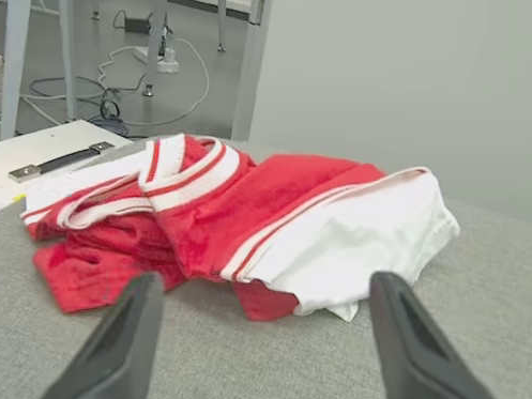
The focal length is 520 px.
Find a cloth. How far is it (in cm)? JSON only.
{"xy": [283, 227], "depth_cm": 28.5}
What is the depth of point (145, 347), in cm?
9.1
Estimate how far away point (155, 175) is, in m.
0.282
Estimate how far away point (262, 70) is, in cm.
75.6
